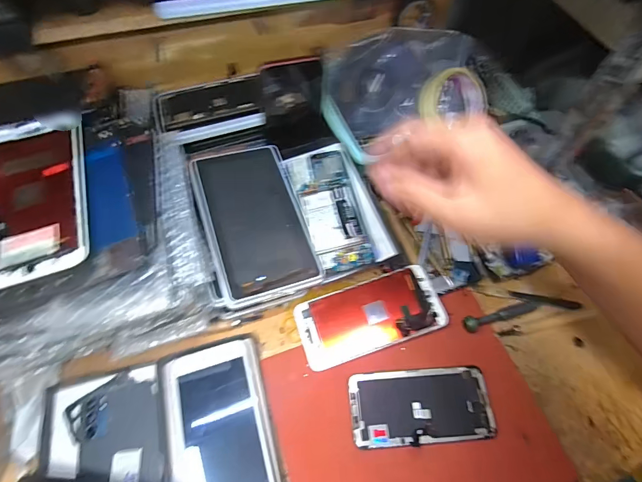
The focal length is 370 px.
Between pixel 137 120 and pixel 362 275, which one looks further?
pixel 362 275

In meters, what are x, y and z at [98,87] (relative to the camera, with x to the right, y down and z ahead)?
(-0.237, -0.164, 0.399)

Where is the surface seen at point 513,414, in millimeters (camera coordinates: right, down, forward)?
(192, 173, 375)

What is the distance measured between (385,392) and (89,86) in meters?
0.448

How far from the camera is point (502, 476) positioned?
351 mm

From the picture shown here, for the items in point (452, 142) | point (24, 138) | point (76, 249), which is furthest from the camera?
point (24, 138)

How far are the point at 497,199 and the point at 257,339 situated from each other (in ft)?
0.934

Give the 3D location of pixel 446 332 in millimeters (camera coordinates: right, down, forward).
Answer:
(138, 99, 410)

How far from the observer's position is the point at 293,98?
0.510 metres

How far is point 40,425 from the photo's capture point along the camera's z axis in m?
0.359

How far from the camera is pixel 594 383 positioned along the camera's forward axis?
0.395 meters

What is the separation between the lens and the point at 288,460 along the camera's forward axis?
354 mm

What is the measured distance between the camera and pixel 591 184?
65.2 centimetres

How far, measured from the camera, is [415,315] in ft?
1.343

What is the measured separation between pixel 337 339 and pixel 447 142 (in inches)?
9.62

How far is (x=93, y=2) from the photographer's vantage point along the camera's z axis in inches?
13.93

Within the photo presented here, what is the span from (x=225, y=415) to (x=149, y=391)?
8.1 cm

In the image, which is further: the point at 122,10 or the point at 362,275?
the point at 362,275

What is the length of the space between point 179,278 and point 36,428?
20.4cm

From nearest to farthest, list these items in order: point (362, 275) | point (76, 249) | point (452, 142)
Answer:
1. point (452, 142)
2. point (76, 249)
3. point (362, 275)

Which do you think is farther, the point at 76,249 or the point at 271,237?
the point at 271,237

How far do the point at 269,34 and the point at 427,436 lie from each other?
490 millimetres

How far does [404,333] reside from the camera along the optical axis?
0.400m
